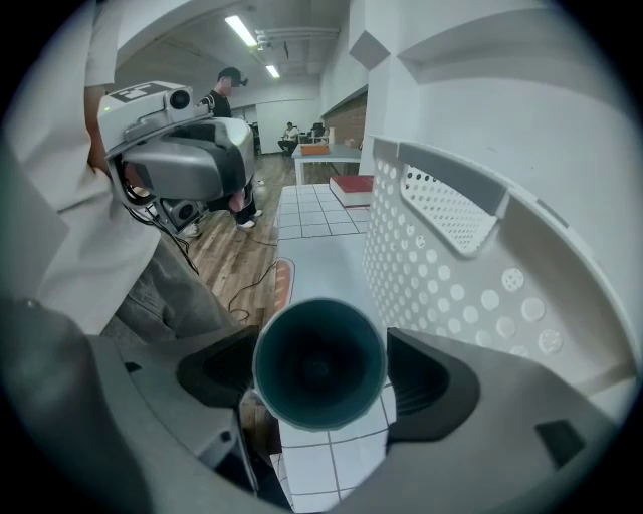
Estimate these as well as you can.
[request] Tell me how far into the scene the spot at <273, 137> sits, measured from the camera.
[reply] 418.0 cm
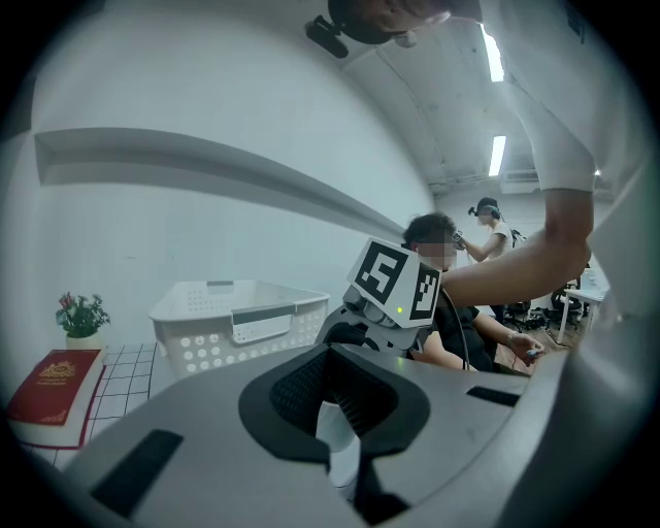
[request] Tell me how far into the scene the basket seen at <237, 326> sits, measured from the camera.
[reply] 14.2 cm
